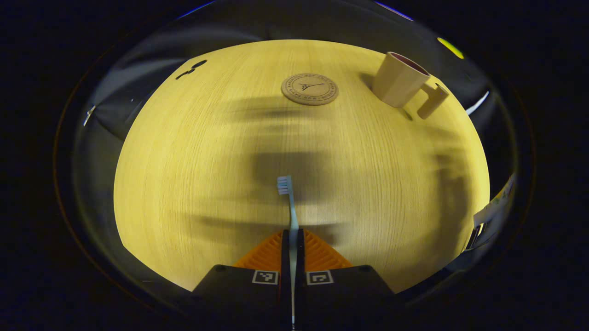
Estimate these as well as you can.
Find the real distance, not the image one, between the beige cup located at (398,85) and the pale green toothbrush located at (294,222). Write numbers in words.
twenty-five centimetres
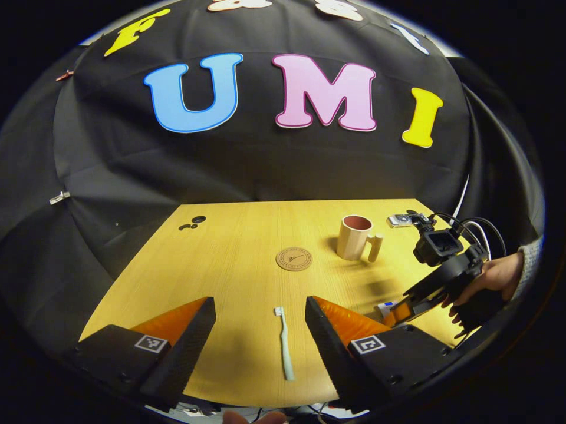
Find the real distance, not the image one, between the spot at (158,299) and the beige cup located at (355,237). Write numbers in words.
forty-six centimetres
